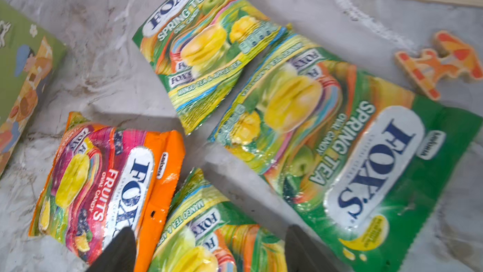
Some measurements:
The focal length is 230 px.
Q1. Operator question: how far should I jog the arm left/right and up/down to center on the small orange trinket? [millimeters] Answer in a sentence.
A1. Correction is 188 millimetres right and 31 millimetres up.

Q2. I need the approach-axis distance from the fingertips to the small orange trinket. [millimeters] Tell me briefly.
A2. 114 millimetres or so.

